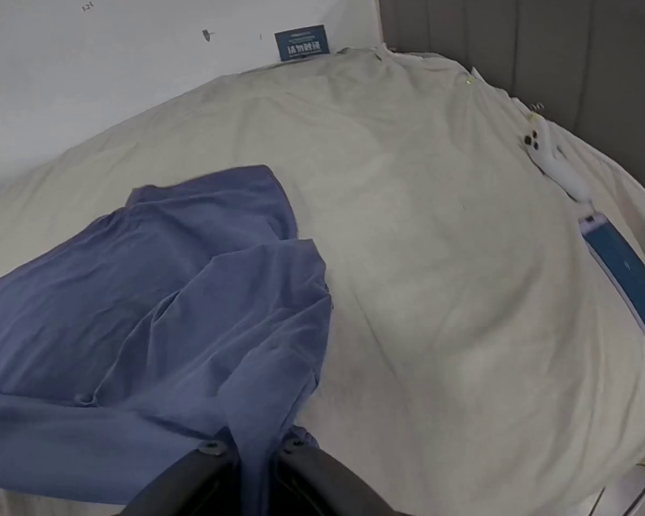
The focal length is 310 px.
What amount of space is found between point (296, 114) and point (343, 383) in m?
0.466

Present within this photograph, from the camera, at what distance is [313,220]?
1.079 feet

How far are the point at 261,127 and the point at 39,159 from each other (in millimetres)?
1107

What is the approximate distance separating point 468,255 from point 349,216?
0.419ft

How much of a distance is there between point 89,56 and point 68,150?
36.5 centimetres

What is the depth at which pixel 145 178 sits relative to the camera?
457mm

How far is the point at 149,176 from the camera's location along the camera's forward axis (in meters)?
0.457

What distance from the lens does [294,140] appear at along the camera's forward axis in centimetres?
44.9

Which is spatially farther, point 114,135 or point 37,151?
point 37,151

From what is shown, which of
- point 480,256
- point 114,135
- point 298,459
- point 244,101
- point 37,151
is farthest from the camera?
point 37,151

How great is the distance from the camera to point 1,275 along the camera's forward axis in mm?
341

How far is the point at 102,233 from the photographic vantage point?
0.331m

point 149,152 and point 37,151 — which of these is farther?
point 37,151

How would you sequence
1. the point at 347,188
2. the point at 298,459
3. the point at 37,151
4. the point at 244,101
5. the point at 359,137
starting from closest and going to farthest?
the point at 298,459, the point at 347,188, the point at 359,137, the point at 244,101, the point at 37,151

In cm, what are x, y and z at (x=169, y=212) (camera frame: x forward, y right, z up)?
(33.6, -18.0, 5.9)

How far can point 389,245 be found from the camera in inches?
11.64

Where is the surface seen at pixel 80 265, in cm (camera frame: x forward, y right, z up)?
(30.0, -29.7, -0.1)

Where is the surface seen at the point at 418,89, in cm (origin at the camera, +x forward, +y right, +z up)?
(53.5, 19.7, 32.5)

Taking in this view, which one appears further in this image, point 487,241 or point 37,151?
point 37,151

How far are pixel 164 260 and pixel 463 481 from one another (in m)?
0.327

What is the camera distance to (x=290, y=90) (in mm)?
624

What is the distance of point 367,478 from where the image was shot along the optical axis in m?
0.166

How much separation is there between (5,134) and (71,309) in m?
1.224
